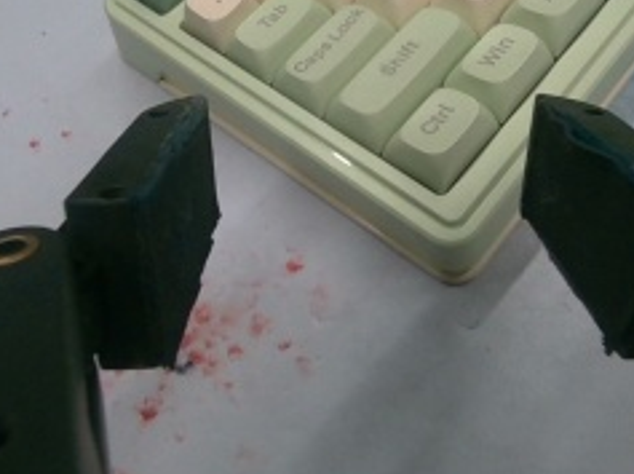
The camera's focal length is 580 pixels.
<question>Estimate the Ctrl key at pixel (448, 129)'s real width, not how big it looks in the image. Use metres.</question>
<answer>roughly 0.018 m</answer>
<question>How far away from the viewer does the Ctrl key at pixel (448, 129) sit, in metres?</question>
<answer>roughly 0.131 m</answer>
